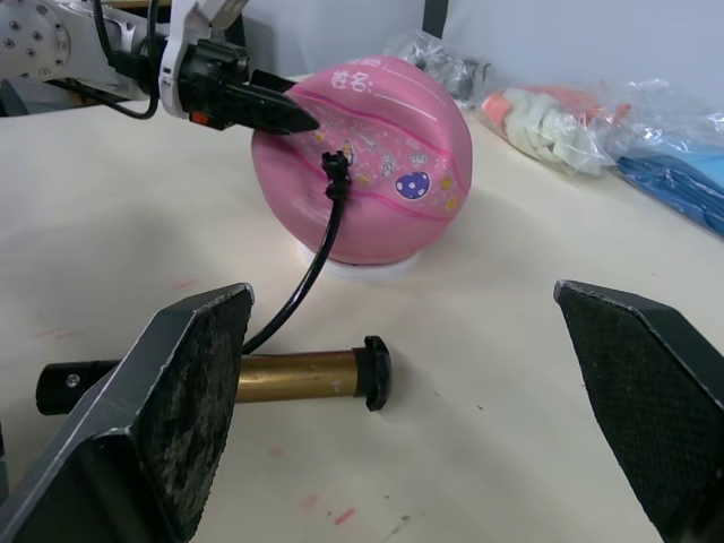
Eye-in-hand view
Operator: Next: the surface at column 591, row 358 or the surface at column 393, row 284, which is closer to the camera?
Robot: the surface at column 591, row 358
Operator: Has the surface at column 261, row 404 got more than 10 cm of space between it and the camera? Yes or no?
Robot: yes
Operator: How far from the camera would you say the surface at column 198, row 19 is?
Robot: 29.9 cm
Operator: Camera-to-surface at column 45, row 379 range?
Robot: 24.7 cm
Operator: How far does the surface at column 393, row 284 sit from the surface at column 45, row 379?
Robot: 24.8 cm
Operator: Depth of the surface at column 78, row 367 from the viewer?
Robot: 25.2 cm
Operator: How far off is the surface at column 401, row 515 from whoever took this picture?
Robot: 23.2 cm
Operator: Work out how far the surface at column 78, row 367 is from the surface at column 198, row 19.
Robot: 23.6 cm
